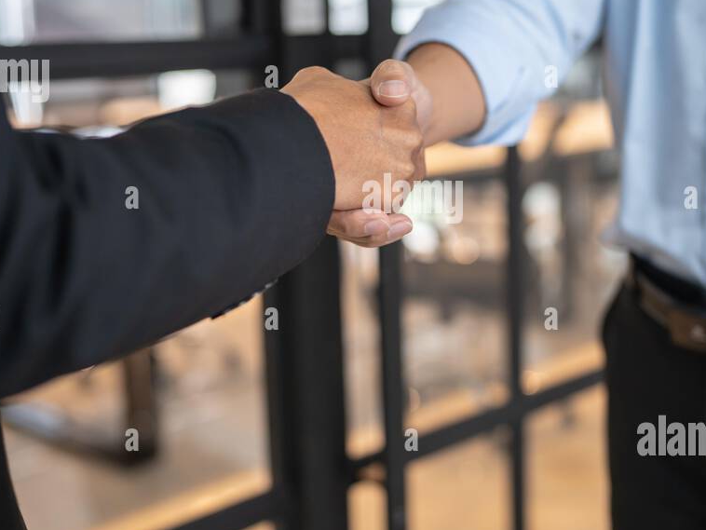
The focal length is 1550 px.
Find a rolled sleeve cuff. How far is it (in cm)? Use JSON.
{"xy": [484, 66], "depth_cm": 147.0}
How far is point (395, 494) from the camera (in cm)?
185.7
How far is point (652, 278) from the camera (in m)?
1.545
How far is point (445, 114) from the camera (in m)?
1.445
